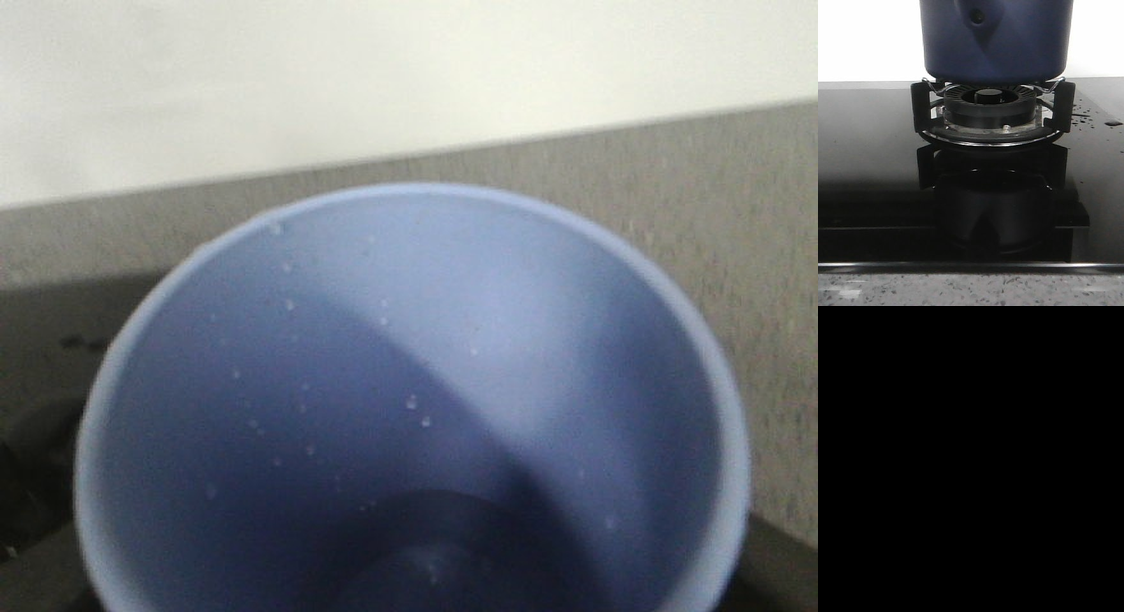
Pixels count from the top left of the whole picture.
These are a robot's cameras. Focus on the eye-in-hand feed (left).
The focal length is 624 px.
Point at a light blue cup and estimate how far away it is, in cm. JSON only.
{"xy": [550, 332], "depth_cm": 9.4}
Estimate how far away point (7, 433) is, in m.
0.24
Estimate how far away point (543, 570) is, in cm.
11.6
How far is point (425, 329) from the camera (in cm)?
10.4
